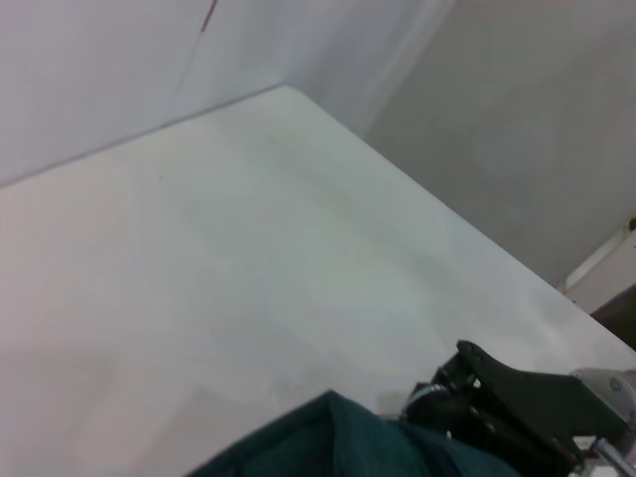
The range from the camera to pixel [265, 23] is 0.614m.
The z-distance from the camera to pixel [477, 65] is 1.542m.
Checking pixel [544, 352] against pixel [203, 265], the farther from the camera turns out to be pixel [544, 352].
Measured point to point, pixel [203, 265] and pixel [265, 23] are 0.274m apart.
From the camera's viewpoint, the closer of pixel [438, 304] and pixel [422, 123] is pixel [438, 304].
